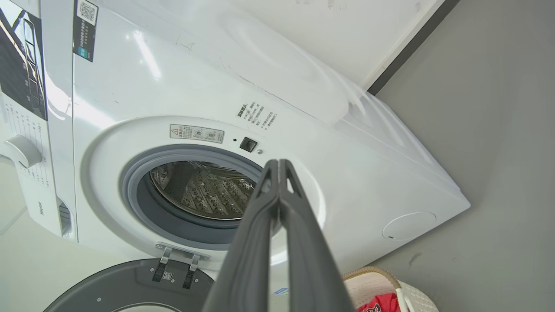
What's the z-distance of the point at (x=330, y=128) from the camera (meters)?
About 0.302 m from the camera.

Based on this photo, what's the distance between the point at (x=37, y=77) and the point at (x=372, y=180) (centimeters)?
It's about 50.7 cm.

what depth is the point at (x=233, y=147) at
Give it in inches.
13.6 in or so.

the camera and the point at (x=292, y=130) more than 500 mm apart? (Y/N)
N

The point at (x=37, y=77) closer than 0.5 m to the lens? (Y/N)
Y

